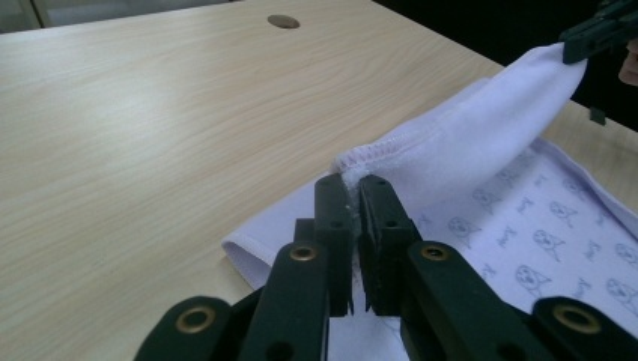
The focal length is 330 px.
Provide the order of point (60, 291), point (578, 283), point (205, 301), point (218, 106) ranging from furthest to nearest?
1. point (218, 106)
2. point (578, 283)
3. point (60, 291)
4. point (205, 301)

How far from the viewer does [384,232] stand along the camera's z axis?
76 mm

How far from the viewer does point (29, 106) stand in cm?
27.3

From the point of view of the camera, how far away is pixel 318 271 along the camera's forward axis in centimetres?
6.6

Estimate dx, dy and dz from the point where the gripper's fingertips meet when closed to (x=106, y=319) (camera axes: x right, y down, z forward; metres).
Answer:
(-0.126, 0.069, 0.064)

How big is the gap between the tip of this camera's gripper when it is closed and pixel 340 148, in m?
0.209

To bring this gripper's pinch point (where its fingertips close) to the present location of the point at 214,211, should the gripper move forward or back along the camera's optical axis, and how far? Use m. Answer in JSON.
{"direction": "forward", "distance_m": 0.126}

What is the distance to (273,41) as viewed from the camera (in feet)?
1.446

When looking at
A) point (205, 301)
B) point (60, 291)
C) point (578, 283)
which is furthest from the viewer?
point (578, 283)

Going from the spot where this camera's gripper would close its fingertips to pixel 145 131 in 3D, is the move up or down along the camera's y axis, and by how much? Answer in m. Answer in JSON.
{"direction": "up", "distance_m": 0.050}

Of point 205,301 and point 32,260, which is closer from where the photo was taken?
point 205,301

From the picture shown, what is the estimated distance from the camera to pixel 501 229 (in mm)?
272

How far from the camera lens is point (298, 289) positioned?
62 mm

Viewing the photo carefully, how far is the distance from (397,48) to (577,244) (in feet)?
1.195

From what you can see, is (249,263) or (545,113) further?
(545,113)

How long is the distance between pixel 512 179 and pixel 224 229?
0.272 meters

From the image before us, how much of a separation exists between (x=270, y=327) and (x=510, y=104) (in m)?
0.254

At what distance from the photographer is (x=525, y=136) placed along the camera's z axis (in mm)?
253

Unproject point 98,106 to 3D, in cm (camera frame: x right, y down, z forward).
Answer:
(-19.7, -6.7, 28.9)

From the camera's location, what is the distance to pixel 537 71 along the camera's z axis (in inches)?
10.61

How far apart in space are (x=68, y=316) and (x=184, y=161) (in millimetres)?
129

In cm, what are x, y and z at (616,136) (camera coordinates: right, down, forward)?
(42.2, -6.4, 46.1)

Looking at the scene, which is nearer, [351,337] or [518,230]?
[351,337]

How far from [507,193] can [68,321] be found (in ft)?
1.124

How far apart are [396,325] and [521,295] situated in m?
0.102

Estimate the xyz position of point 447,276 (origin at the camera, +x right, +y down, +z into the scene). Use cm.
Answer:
(2.5, 1.8, 6.3)

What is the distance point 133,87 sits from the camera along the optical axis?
316 millimetres
